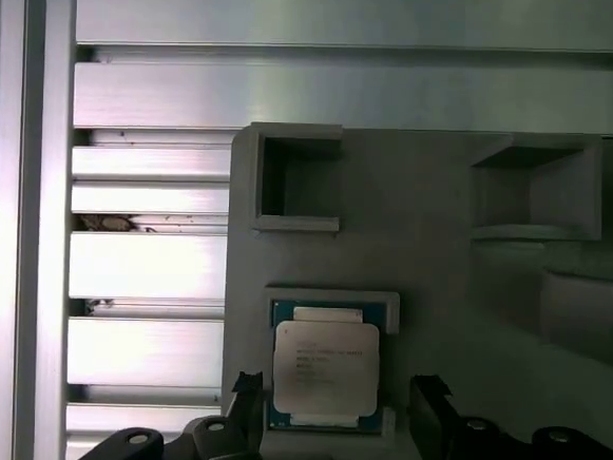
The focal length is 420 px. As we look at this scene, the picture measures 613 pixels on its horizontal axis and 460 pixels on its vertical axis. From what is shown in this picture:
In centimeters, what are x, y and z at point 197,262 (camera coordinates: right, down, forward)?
(-5.0, 1.5, 19.3)

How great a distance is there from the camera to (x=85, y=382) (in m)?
0.194

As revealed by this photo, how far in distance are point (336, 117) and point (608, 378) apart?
0.171 meters

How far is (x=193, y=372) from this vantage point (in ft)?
0.631

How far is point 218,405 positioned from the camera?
0.635 feet

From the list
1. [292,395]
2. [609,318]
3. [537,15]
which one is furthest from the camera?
[537,15]

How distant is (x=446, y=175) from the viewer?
0.608 ft

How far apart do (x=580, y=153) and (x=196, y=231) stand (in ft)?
0.528

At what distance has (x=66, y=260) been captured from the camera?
0.195 metres

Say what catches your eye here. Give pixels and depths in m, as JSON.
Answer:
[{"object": "cpu", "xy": [324, 367], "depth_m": 0.171}, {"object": "tray", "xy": [451, 287], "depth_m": 0.185}]

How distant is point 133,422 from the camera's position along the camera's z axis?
0.636 feet

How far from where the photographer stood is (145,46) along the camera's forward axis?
7.73 inches

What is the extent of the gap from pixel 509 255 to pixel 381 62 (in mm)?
106

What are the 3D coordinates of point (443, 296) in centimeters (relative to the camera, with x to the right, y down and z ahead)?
(6.1, 3.0, 18.5)

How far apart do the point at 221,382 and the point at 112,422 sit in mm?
55

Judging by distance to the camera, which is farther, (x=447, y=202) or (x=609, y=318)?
(x=447, y=202)

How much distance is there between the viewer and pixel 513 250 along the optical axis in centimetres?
18.4

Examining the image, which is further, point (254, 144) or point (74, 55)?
point (74, 55)
